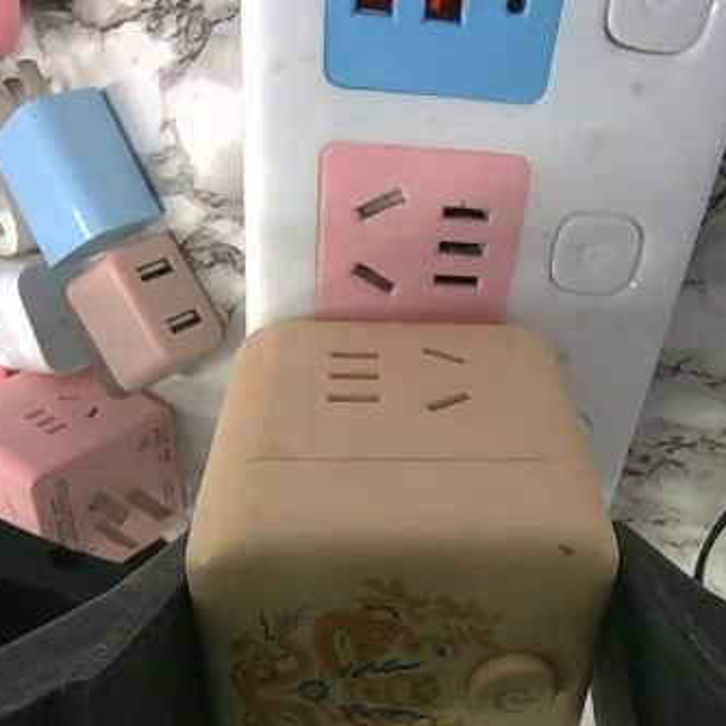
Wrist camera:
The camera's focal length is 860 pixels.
### Rotate this picture by 180°. Which side is the tan cube adapter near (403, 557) on relative to the plug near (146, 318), right or left? Format: JSON
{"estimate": "left"}

### Copying the photo's arrangement of the tan cube adapter and the plug onto a shelf, which side would the tan cube adapter occupy, right or left? Format: JSON
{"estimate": "right"}

### To get the plug sharp after focusing on the long white power strip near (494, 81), would the focus have to move closer in? Format: JSON
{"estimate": "no"}

### The long white power strip should sit in the middle of the final image. Trimming is not allowed, only adding canvas: which side, right or left? Format: JSON
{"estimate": "right"}

### First claim: the plug is nearer the camera than the long white power strip. Second claim: the long white power strip is nearer the camera than the plug. Which is false, the second claim or the first claim? Format: JSON
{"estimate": "the first claim"}

### Would tapping the long white power strip from the right move it closer to the middle of the image? Format: JSON
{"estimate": "yes"}

